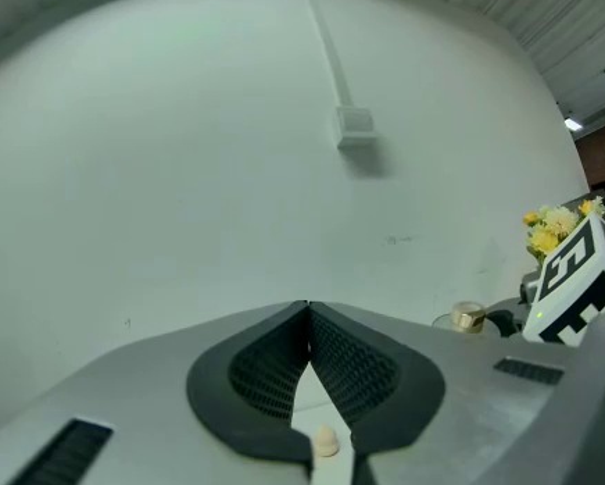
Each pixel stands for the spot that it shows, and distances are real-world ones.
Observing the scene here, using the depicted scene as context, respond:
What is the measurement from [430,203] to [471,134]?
321mm

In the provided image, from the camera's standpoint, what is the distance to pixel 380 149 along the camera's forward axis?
43.1cm

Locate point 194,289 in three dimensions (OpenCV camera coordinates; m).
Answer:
(-0.198, 0.093, 0.372)

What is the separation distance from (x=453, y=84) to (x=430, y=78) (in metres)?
0.106

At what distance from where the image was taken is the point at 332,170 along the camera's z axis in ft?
1.358

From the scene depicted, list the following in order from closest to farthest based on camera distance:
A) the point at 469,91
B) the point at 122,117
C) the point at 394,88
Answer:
the point at 122,117 < the point at 394,88 < the point at 469,91

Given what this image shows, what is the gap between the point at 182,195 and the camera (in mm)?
374

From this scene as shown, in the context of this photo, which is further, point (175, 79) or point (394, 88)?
point (394, 88)

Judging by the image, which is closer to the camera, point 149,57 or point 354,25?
point 149,57

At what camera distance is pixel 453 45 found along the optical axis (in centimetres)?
51.4

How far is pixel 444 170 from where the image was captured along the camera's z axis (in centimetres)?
45.4

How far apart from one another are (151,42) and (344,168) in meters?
0.689

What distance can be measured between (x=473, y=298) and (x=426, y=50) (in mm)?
828

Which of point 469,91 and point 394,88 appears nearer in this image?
point 394,88

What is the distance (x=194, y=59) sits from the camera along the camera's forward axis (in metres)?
0.382

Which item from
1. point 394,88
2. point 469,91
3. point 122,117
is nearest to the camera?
point 122,117

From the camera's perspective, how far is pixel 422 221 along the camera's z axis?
43.7 cm

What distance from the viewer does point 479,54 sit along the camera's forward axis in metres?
0.541

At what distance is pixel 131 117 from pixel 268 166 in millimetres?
368

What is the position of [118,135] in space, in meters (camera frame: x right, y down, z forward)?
(-0.434, -0.226, 0.354)

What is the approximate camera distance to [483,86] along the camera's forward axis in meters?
0.516

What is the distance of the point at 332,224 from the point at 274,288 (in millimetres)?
165

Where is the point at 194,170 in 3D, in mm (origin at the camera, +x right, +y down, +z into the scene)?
(-219, -138, 378)
